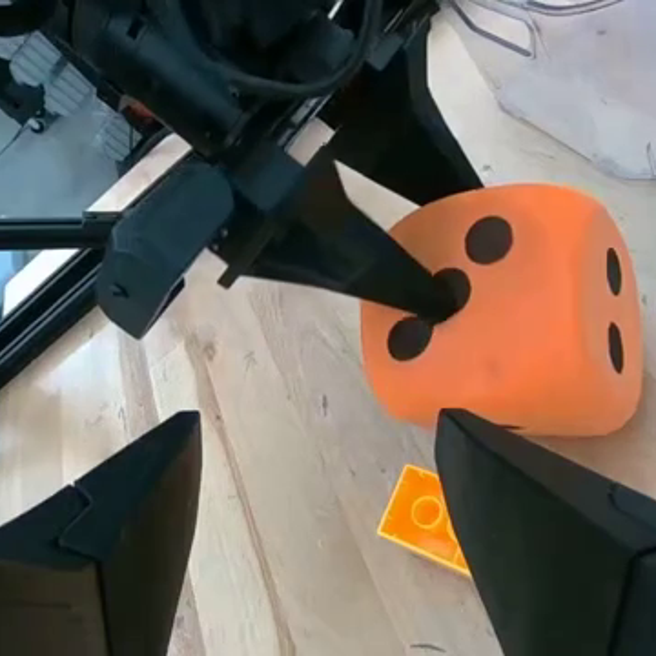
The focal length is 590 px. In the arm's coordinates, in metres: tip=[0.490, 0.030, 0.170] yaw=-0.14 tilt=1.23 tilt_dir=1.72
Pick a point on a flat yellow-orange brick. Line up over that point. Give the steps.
Flat yellow-orange brick: pixel (425, 516)
Where the gripper would land: (579, 643)
Error right in the image ≈ -0.037 m
Error up in the image ≈ 0.049 m
Image right, in the arm's axes = (cos(yaw), sin(yaw)) = (cos(-0.14), sin(-0.14)) = (0.990, -0.140)
Image up, in the arm's axes = (-sin(yaw), cos(yaw)) = (0.140, 0.990)
Move = error right · image right + error up · image up = -0.037 · (0.990, -0.140) + 0.049 · (0.140, 0.990) = (-0.030, 0.054) m
Goal = tip + move = (0.490, 0.030) + (-0.030, 0.054) = (0.460, 0.084) m
Distance to move = √((-0.030)² + 0.054²) = 0.062 m
Lined up before moving (within 0.02 m)? 0.062 ≥ 0.02, so no
